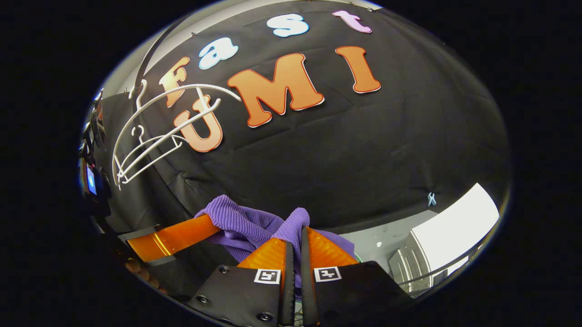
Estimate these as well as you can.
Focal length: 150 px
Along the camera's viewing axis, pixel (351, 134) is 66.9 cm out.
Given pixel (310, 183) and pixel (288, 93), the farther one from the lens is pixel (310, 183).
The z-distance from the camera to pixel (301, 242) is 11.2 cm.
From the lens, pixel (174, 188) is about 72.0 cm away.
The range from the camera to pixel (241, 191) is 87.4 cm.
